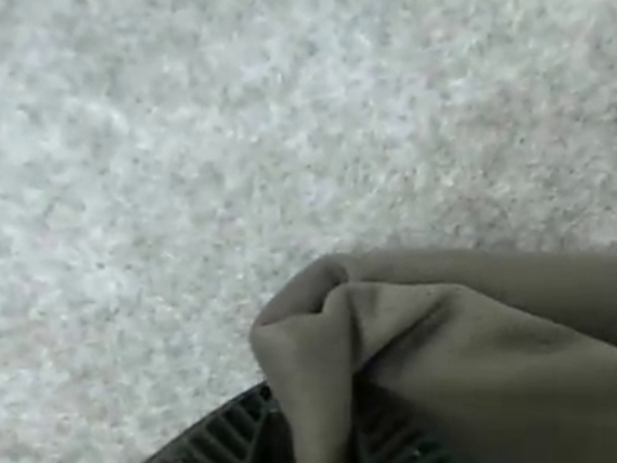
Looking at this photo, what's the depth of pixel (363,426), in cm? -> Approximately 11.7 cm.
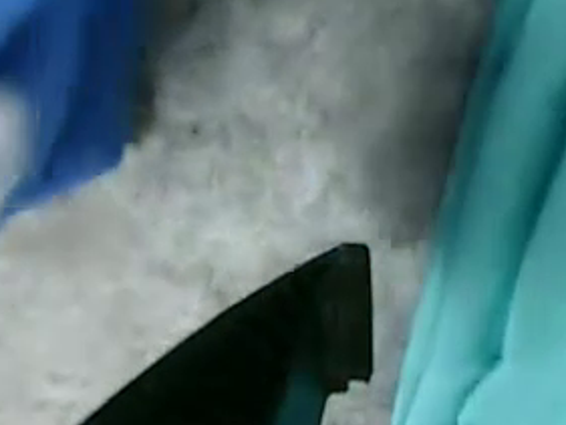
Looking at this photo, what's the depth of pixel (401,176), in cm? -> Approximately 11.9 cm.
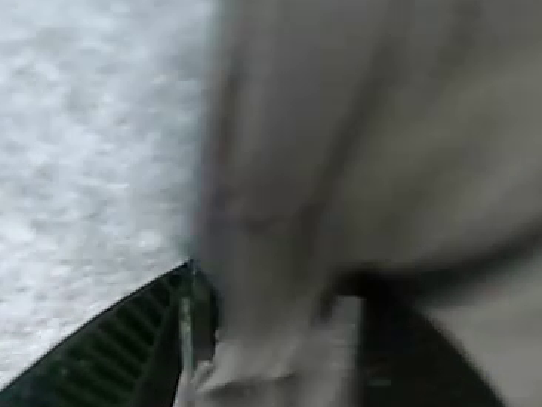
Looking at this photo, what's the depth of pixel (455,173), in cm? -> Approximately 10.8 cm.
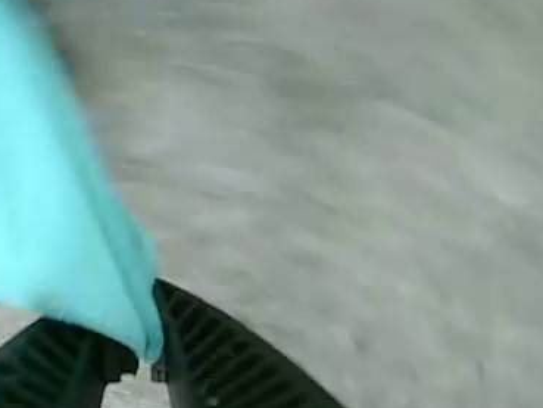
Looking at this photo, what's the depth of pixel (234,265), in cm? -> Approximately 19.4 cm.
